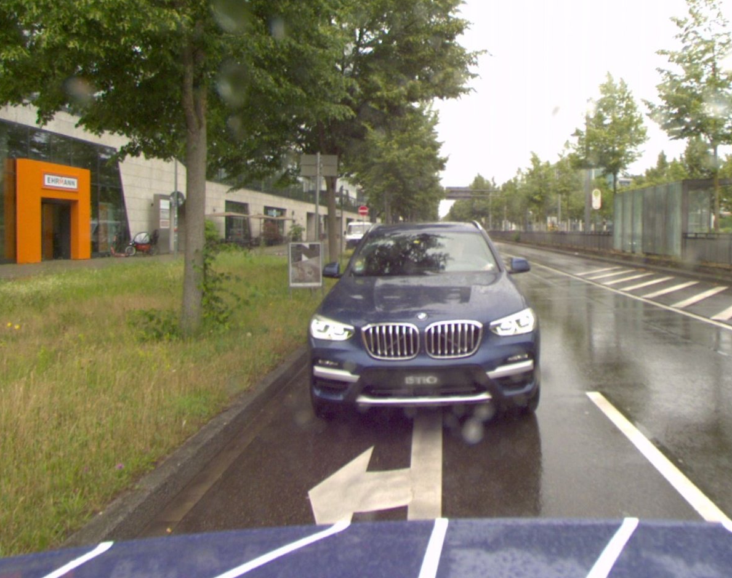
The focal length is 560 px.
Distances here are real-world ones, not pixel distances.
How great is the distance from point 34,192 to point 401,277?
2124cm

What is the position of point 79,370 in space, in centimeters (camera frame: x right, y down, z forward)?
(-264, 75, 589)

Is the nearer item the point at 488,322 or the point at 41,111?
the point at 488,322

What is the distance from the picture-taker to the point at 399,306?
15.6 feet

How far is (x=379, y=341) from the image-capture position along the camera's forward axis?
4066 mm

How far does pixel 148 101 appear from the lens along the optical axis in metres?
6.97

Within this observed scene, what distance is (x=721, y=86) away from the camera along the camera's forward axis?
47.8ft

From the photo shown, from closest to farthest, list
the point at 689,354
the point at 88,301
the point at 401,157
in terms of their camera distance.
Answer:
1. the point at 689,354
2. the point at 88,301
3. the point at 401,157

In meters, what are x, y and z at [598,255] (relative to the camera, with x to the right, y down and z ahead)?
(11.69, -1.67, 26.33)

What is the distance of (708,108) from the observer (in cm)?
1593

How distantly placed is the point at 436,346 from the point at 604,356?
417 centimetres

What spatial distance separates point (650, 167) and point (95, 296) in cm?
7494

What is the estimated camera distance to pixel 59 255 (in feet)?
87.6

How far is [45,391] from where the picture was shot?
17.5 feet

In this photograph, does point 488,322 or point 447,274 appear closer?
point 488,322

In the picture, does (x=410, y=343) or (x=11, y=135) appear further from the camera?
(x=11, y=135)

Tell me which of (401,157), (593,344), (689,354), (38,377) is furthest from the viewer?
(401,157)

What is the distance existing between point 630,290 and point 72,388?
495 inches

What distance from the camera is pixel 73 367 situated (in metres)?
5.80

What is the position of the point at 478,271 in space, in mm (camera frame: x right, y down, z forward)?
(1314, -199, 6195)

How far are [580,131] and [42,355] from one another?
81.5 ft

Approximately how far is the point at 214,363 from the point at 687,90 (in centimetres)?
1517

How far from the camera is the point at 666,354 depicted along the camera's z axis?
6899 mm
